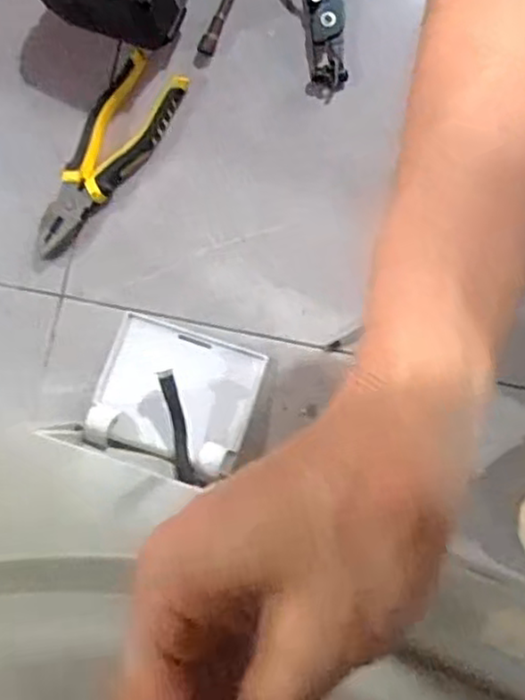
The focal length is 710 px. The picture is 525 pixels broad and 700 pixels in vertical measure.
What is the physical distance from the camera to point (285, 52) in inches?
21.86

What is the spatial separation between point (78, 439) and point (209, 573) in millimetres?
373

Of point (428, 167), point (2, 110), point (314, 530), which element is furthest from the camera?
point (2, 110)

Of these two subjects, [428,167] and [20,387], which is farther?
[20,387]

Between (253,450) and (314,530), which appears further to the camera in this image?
(253,450)

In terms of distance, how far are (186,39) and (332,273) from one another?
0.225m

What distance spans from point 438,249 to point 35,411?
43.5cm

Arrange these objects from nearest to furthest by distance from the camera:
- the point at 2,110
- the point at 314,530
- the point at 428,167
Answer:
the point at 314,530, the point at 428,167, the point at 2,110

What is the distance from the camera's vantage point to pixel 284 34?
1.804ft

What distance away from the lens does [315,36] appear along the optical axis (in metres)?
0.530

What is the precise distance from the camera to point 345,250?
0.562m

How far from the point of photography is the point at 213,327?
56.0 cm

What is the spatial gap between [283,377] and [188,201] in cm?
15.9

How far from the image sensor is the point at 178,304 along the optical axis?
56.0 cm

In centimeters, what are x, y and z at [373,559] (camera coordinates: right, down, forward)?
(2.7, 5.0, 18.1)

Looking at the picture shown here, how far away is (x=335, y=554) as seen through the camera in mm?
182

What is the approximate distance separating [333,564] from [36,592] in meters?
0.146

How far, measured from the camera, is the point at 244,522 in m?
0.187

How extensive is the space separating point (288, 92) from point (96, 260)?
20.9 centimetres

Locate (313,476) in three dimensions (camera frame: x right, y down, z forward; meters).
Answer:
(0.013, 0.032, 0.187)

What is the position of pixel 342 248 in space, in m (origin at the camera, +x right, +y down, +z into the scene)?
(0.065, -0.082, 0.563)

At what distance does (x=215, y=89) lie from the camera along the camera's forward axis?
1.798 ft

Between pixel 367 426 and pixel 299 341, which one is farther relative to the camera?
pixel 299 341
